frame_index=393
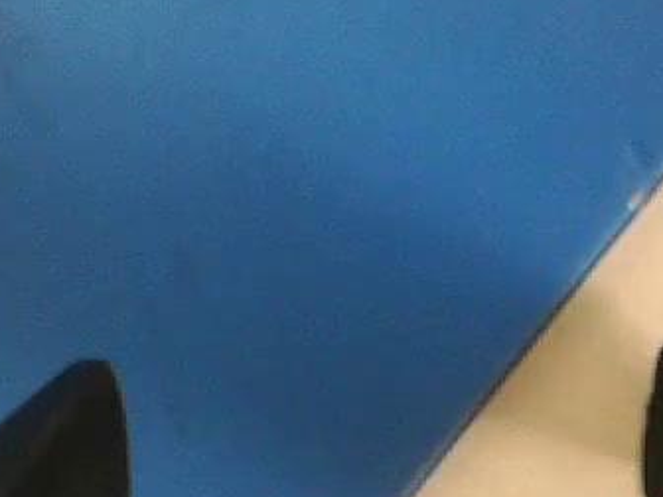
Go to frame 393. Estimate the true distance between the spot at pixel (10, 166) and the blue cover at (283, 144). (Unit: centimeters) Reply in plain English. Close to 5.8 cm.
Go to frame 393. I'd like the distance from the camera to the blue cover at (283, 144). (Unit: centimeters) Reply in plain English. Approximately 14.3 cm.
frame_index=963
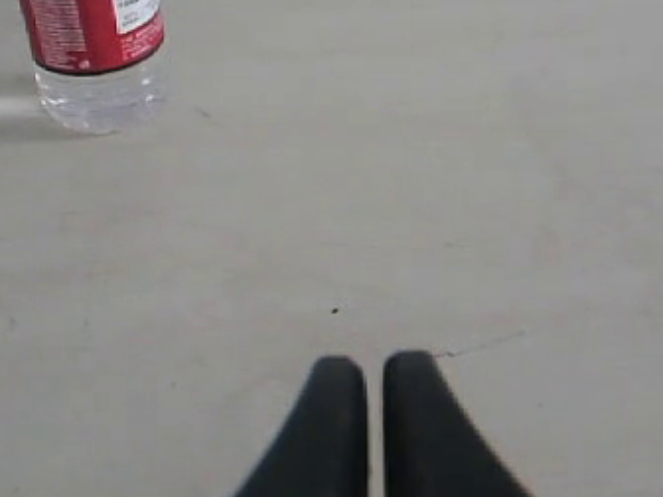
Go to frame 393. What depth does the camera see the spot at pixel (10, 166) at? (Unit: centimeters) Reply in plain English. Depth: 17.4 cm.
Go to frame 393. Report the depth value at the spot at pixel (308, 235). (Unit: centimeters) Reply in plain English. That's 14.3 cm.
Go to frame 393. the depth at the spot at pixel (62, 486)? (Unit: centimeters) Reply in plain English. Somewhere near 9.3 cm.
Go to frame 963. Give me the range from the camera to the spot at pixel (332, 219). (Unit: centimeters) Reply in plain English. About 41.2 cm from the camera.
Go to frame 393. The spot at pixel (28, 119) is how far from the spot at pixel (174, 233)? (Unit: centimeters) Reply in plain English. Roughly 3.7 cm.
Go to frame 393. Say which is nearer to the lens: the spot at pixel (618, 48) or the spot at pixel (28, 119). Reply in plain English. The spot at pixel (618, 48) is nearer the lens.
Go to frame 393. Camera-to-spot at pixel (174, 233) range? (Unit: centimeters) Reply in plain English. I'd say 15.6 cm.
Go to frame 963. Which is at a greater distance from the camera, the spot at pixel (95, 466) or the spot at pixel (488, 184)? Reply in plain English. The spot at pixel (488, 184), by depth.
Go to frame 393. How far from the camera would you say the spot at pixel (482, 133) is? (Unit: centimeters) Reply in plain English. The spot at pixel (482, 133) sits about 12.6 cm away.
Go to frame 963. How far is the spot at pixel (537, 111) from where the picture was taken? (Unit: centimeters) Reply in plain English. Its depth is about 46.7 cm.
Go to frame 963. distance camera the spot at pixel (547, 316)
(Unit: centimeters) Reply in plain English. Roughly 36.3 cm.
